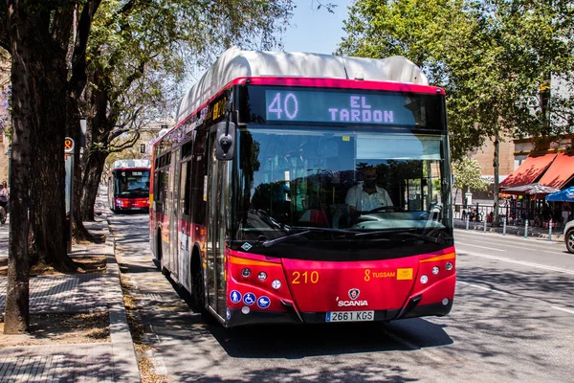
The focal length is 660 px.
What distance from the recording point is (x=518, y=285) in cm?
1247

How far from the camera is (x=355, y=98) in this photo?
23.8ft

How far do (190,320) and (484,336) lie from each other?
3.97 meters

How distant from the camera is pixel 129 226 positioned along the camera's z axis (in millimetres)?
32281

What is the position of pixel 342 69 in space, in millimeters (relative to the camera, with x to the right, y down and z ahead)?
(645, -1405, 7641)

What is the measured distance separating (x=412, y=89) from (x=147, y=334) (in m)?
4.45

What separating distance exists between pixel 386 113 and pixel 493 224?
3313 centimetres

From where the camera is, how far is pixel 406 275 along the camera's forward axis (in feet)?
23.2

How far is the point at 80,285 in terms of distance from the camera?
1128 centimetres

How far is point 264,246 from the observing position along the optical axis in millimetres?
6688

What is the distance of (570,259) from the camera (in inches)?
726

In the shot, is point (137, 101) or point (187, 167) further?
point (137, 101)

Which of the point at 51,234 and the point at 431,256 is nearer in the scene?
the point at 431,256

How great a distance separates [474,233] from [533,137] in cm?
630

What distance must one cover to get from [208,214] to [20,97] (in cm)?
252

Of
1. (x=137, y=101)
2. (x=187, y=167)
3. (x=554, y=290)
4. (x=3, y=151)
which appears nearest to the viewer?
(x=187, y=167)

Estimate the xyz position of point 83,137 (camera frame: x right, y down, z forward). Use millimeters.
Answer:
(-5295, -1408, 17281)

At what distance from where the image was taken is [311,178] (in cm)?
691

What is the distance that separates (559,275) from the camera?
14141mm

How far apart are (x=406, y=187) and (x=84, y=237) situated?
51.2ft

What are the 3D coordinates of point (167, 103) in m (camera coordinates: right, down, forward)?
(-6.57, -4.83, 36.59)

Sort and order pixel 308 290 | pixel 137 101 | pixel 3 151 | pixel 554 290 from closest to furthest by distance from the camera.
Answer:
pixel 308 290 → pixel 554 290 → pixel 137 101 → pixel 3 151

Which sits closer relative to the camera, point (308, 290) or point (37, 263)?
point (308, 290)
